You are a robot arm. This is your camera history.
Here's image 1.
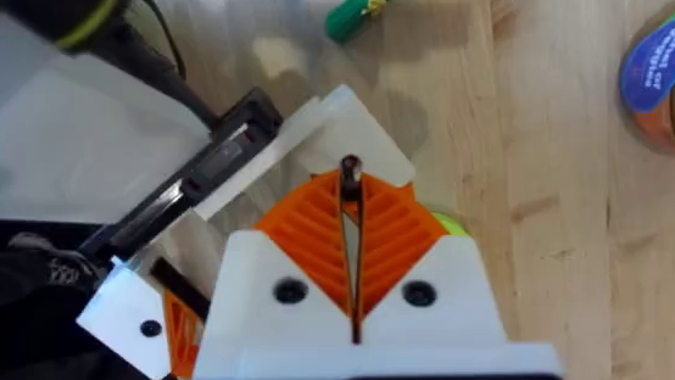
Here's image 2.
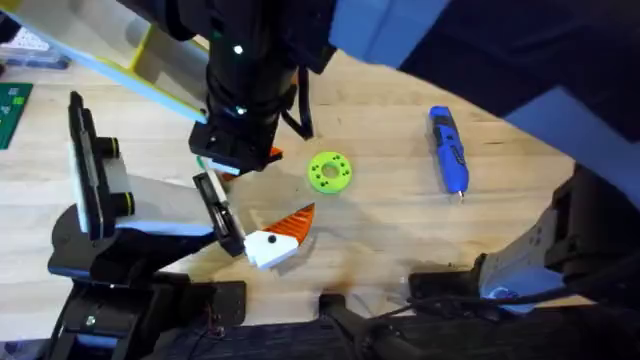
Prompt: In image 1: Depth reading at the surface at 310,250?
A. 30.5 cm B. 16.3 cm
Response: B.

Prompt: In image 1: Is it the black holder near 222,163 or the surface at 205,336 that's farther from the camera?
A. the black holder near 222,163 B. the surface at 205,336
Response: A.

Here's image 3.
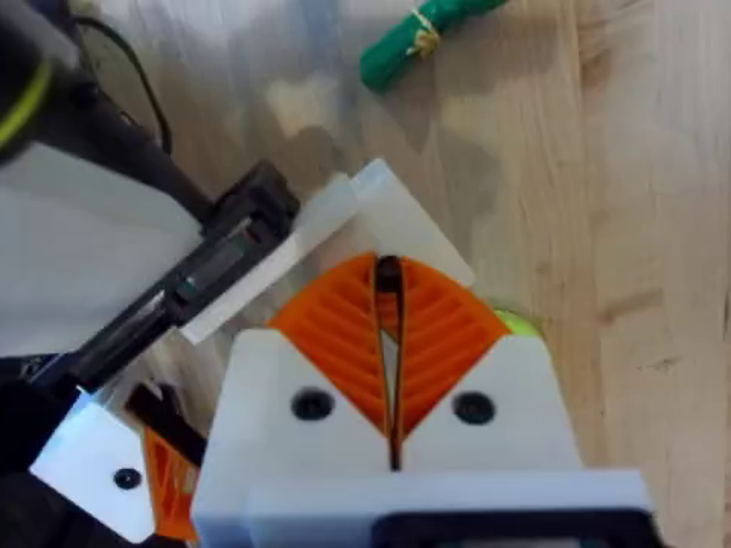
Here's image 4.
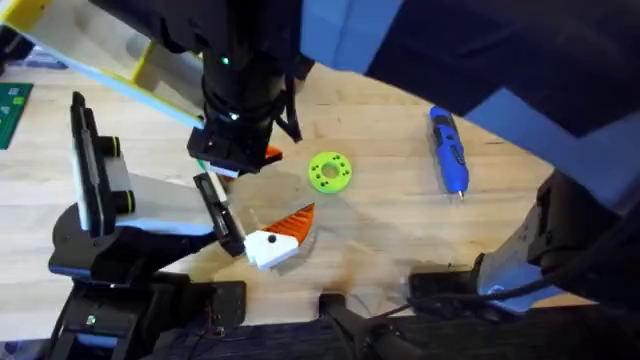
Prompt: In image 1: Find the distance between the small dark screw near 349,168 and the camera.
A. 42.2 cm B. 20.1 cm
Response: B.

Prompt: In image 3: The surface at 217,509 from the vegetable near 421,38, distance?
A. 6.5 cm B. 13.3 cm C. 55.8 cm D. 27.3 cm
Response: D.

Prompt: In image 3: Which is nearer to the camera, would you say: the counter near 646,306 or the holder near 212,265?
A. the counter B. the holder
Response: B.

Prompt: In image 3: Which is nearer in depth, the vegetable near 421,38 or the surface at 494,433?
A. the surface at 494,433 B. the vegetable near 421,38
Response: A.

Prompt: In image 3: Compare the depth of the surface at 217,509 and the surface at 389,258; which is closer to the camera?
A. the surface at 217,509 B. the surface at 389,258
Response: A.

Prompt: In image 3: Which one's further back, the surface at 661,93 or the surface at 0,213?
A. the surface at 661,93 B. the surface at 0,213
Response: A.

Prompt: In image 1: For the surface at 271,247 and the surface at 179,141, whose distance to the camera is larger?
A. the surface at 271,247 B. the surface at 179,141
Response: B.

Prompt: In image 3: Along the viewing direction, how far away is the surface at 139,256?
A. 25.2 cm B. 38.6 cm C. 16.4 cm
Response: C.

